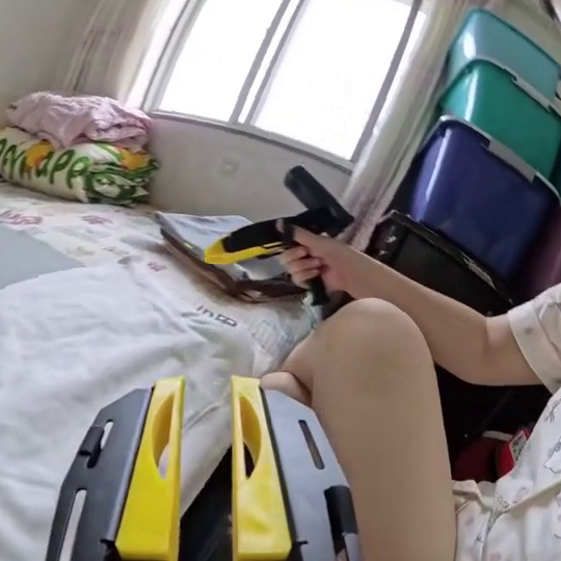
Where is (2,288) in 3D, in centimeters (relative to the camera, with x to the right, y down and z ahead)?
(-47.7, -2.7, 36.7)

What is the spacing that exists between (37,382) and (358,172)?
166.4 centimetres

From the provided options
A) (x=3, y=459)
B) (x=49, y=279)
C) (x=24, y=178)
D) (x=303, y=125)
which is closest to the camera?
(x=3, y=459)

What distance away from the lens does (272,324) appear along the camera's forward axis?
0.783 m

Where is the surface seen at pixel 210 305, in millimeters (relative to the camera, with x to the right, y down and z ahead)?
(-173, 60, 716)

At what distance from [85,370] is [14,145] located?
219.6 centimetres

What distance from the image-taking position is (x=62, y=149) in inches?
54.04

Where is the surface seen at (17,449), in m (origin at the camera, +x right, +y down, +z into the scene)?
(-0.225, 0.130, 0.149)

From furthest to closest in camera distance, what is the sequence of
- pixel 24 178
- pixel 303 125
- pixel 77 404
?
pixel 303 125 > pixel 24 178 > pixel 77 404

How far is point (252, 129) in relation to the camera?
1900mm

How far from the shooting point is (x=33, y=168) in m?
1.363

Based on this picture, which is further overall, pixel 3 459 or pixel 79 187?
pixel 79 187

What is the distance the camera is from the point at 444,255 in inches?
38.72

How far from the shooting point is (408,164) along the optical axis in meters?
1.448

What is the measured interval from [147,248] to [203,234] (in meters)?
0.204

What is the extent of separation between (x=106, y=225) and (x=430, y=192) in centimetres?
125.9

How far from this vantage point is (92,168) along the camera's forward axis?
1.442m

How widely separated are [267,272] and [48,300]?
0.648 meters

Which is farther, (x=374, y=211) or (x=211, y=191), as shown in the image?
(x=211, y=191)

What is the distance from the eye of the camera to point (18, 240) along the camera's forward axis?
57.7 cm

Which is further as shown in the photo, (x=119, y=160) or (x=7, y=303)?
(x=119, y=160)

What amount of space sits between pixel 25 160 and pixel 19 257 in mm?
1525

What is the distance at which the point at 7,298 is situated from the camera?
0.334 meters
